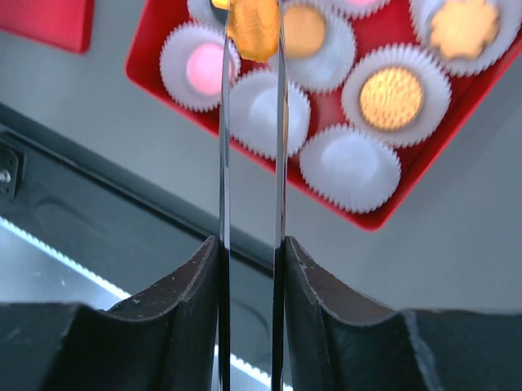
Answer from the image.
Query: For a loop over y counting down from height-1 in top-left-origin pixel coordinates, which is reached first, the orange cookie at (390, 97) or the brown-orange cookie at (305, 22)? Return JSON.
Result: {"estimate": "the orange cookie"}
Query: If I want a cropped picture showing the brown-orange cookie at (305, 22) without the orange cookie at (390, 97), should I cut from the right or left side? Return JSON.
Result: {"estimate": "right"}
Query: After a quarter turn clockwise of the image, which of the brown-orange cookie at (305, 22) or the orange cookie at (390, 97) lies closer to the left edge? Return JSON.
Result: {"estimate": "the orange cookie"}
Query: Want the orange cookie at (390, 97) closer to the image centre? Push it from which side, left or right? Return JSON.
Result: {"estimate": "right"}
